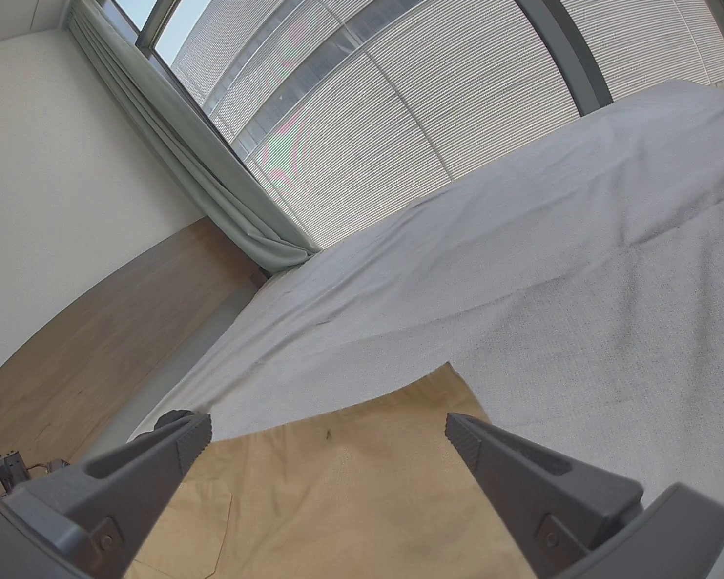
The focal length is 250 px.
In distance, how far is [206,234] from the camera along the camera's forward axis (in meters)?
1.077

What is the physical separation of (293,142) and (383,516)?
1195 millimetres

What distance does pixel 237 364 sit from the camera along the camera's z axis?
547 mm

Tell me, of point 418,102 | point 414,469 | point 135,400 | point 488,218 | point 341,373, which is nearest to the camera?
point 414,469

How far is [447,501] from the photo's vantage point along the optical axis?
0.133m

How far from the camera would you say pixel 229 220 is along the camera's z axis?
3.422ft

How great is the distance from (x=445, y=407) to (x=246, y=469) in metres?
0.226

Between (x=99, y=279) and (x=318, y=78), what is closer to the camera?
(x=99, y=279)

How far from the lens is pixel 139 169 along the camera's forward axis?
884mm

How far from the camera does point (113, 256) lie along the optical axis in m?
0.717

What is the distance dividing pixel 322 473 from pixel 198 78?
161.7 centimetres

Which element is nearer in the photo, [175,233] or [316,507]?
[316,507]

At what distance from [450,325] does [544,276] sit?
11.8 cm

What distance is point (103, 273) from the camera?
67.0 cm

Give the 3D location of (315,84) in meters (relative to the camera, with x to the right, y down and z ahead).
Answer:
(-0.165, -0.835, 0.845)

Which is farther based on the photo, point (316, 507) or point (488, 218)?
point (488, 218)

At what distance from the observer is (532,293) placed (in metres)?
0.244

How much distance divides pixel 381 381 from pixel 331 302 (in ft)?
0.950

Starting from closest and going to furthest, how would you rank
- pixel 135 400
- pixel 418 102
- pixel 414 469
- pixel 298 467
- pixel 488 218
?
pixel 414 469 < pixel 298 467 < pixel 488 218 < pixel 135 400 < pixel 418 102

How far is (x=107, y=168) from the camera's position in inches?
29.33

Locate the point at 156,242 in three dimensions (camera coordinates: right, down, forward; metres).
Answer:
(-0.901, -0.211, 0.890)

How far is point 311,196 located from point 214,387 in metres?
0.889

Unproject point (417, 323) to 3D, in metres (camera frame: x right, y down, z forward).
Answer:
(0.071, 0.043, 0.323)
